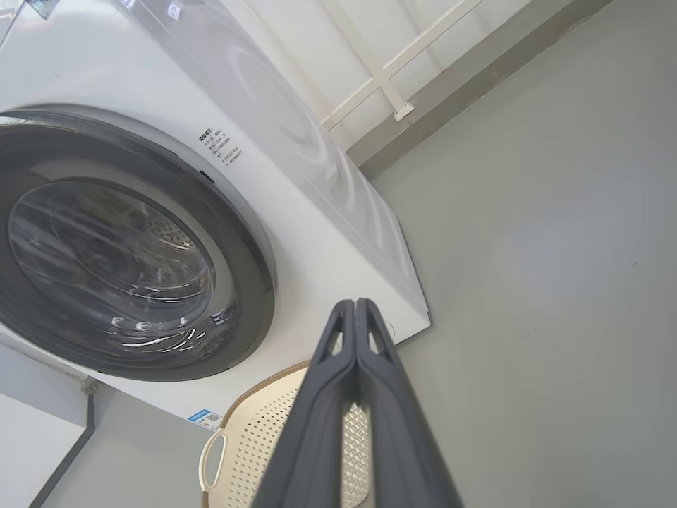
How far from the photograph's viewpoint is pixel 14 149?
37.4 cm

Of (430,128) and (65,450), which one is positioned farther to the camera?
(65,450)

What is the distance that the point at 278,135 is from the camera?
1.594 ft

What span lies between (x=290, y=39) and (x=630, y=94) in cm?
89.2

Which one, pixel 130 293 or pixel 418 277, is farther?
pixel 418 277

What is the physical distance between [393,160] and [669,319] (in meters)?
0.918

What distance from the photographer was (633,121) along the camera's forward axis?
2.015ft

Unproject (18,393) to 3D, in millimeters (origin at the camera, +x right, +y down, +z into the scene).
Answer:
(-1317, 574, 1397)

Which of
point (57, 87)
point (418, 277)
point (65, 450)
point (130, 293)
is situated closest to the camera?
point (57, 87)

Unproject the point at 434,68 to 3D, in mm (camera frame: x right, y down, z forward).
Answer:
(330, -638, 1179)

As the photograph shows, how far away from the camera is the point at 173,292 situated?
58.9 centimetres

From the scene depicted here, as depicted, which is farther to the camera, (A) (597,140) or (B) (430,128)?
(B) (430,128)

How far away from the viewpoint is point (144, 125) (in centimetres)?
38.8

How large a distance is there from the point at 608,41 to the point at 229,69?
0.940 meters

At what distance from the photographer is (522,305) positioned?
53.6 centimetres

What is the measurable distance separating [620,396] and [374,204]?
51.1 cm

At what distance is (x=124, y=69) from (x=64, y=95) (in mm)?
77

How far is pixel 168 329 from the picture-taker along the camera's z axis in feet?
1.947

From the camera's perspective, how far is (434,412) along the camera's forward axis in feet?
1.724

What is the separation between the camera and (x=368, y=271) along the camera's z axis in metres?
0.527

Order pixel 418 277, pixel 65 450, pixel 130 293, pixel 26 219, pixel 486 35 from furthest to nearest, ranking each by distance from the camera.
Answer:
pixel 65 450
pixel 486 35
pixel 418 277
pixel 130 293
pixel 26 219

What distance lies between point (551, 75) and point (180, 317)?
1.065m

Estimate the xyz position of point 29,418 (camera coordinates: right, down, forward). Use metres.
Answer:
(-1.268, 0.673, 1.390)
